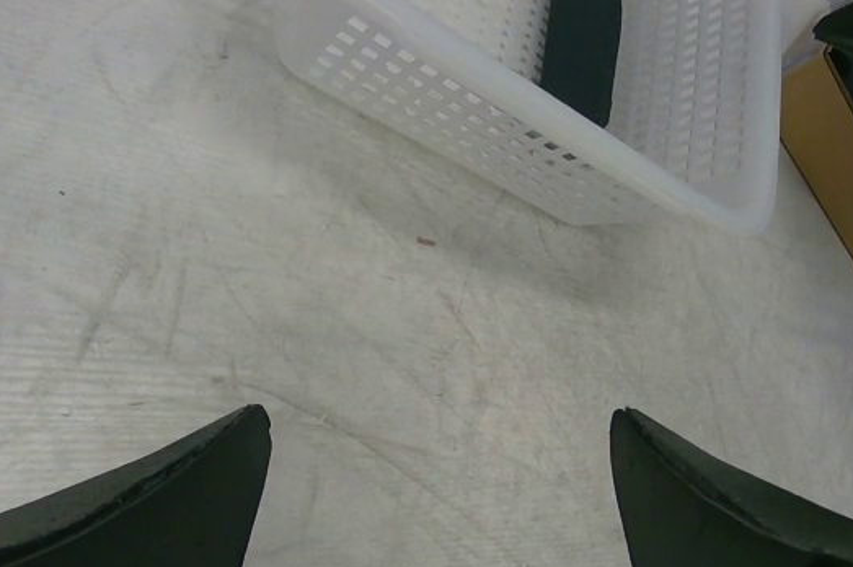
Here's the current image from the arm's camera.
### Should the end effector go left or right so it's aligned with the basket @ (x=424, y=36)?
left

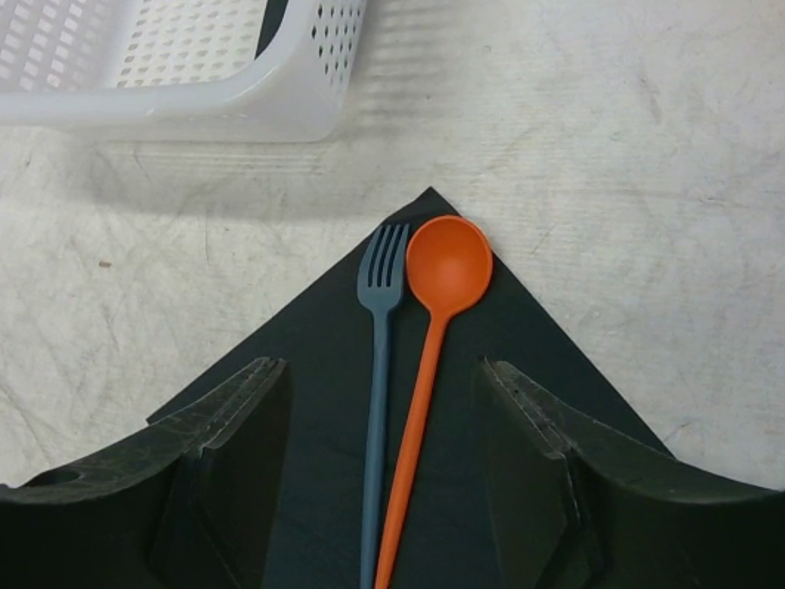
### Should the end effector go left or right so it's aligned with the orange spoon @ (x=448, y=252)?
right

